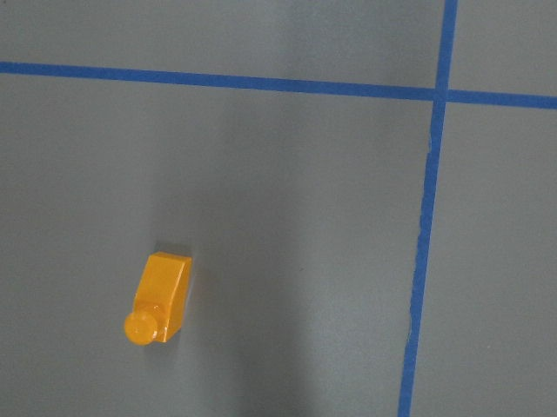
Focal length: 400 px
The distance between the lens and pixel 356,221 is 33.4 cm.
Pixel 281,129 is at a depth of 33.6 cm.
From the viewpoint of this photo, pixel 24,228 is 36.2 cm away.
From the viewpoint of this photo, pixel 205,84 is 33.9 cm away.
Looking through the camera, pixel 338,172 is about 33.3 cm away.
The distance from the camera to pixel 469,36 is 31.7 cm.
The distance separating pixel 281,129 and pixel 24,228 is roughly 24.7 cm.
